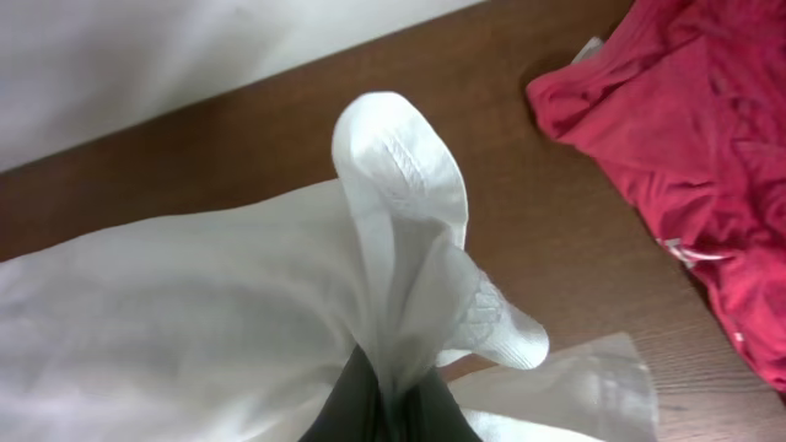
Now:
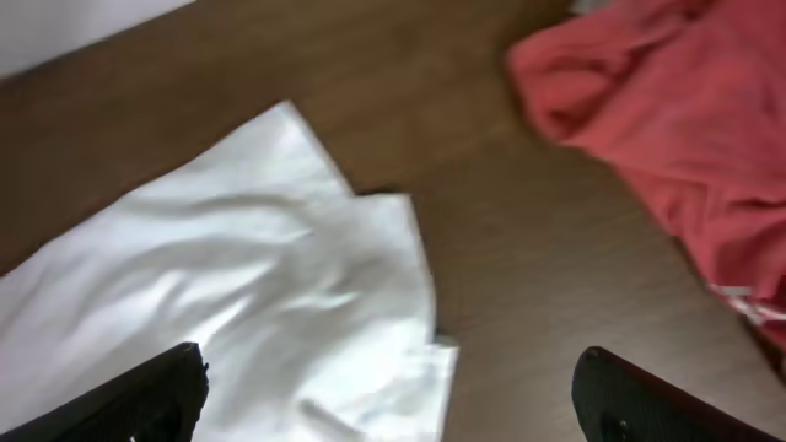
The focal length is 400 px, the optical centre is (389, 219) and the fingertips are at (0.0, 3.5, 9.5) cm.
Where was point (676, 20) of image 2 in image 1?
[634, 69]
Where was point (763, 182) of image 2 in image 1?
[691, 172]
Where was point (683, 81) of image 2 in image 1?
[637, 106]
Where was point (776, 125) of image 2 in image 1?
[701, 138]
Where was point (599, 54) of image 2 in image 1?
[584, 88]
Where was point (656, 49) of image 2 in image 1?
[620, 86]
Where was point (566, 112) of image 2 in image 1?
[562, 122]
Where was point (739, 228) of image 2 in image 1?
[676, 202]
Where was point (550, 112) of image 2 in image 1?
[552, 122]
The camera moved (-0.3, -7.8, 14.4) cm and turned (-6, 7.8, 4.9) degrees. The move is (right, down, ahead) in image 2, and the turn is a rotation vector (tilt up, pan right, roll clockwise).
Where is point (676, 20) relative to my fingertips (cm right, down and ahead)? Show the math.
In image 1: (634, 69)
Lens distortion: small
With the camera's turn undone = (634, 69) rotated by (6, -7.8, -4.9) degrees = (559, 13)
Parallax in x = 559 - 676 = -117 px
Pixels from centre = 559 - 389 = 170 px
Depth = (focal length * move right - pixels from centre * move ahead) / parallax = (400 * (-0.3) - 170 * 14.4) / (-117) = (-120 - 2448) / (-117) = -2568 / (-117) = 21.9 cm
Right of the camera ~ 15.9 cm
Down from the camera ~ -11.0 cm
Offset = (right, down, depth) - fingertips = (15.9, -11.0, 21.9) - (0.0, 3.5, 9.5) = (15.9, -14.5, 12.4) cm
Between the fingers? no
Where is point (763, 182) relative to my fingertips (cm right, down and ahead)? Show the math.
In image 1: (691, 172)
Lens distortion: small
With the camera's turn undone = (691, 172) rotated by (6, -7.8, -4.9) degrees = (612, 113)
Parallax in x = 612 - 763 = -151 px
Pixels from centre = 612 - 389 = 223 px
Depth = (focal length * move right - pixels from centre * move ahead) / parallax = (400 * (-0.3) - 223 * 14.4) / (-151) = (-120 - 3211.2) / (-151) = -3331.2 / (-151) = 22.1 cm
Right of the camera ~ 20.9 cm
Down from the camera ~ -2.1 cm
Offset = (right, down, depth) - fingertips = (20.9, -2.1, 22.1) - (0.0, 3.5, 9.5) = (20.9, -5.6, 12.6) cm
Between the fingers? no
